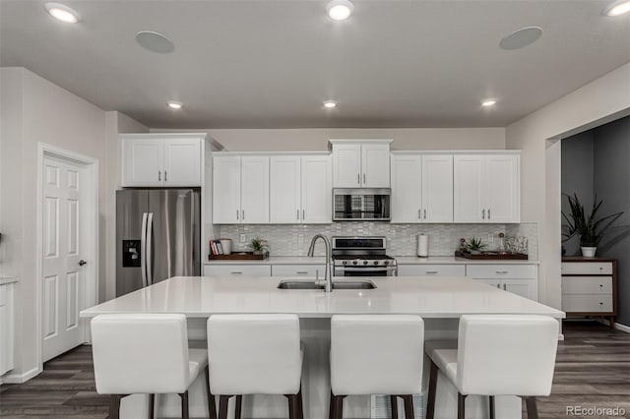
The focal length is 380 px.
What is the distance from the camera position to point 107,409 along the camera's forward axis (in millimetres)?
2668

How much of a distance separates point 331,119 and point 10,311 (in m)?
3.76

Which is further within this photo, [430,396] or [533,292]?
[533,292]

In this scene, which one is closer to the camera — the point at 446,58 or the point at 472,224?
the point at 446,58

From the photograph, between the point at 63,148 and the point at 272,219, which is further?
the point at 272,219

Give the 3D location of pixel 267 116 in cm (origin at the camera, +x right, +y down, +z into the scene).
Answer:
(-58, -114, 460)

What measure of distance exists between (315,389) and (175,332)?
101 cm

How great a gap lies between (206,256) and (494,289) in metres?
3.18

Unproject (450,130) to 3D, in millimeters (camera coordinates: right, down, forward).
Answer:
(1898, -1111, 5273)

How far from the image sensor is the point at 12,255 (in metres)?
3.16

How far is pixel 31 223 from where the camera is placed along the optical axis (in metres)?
3.27

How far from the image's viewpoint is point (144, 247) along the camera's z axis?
4176 millimetres

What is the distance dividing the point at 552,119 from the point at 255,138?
3619 millimetres

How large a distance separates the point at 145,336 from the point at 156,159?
3188mm

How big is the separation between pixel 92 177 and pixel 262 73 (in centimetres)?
239

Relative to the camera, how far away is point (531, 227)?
4.58m

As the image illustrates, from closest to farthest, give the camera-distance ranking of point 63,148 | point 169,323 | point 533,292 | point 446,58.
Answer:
1. point 169,323
2. point 446,58
3. point 63,148
4. point 533,292

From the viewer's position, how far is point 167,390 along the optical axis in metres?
1.81

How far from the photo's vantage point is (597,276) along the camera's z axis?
4.66 m

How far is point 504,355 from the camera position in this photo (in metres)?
1.75

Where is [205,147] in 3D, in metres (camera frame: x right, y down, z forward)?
(-1.33, -0.76, 4.55)

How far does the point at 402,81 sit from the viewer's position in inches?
136

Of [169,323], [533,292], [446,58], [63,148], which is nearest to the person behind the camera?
[169,323]
